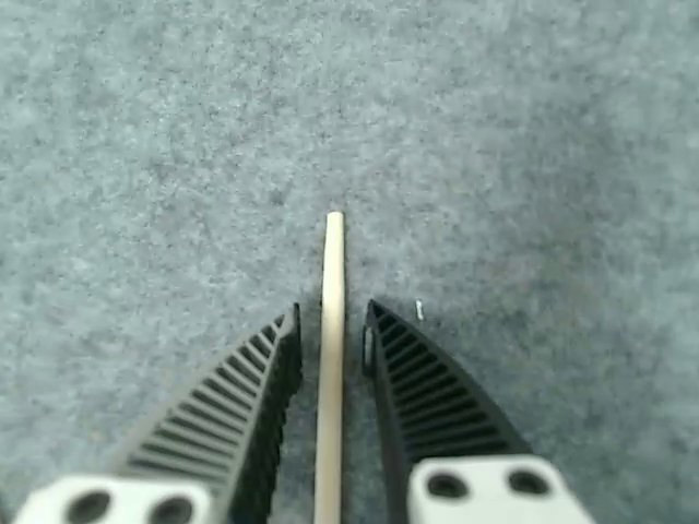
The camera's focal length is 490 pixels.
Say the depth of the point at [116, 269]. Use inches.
5.3 inches
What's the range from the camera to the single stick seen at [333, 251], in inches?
5.1 inches
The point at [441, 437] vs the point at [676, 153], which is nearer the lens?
the point at [441, 437]
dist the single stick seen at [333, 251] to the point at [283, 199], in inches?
0.9 inches
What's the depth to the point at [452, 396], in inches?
3.9 inches
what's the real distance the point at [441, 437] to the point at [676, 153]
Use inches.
4.2 inches
